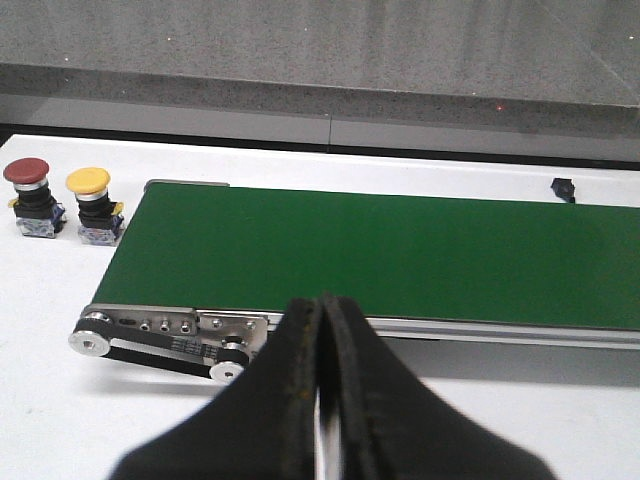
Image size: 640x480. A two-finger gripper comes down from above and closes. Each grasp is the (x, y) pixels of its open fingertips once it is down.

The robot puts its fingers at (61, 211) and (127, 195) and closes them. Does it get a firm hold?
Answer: Yes

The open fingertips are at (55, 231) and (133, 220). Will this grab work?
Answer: No

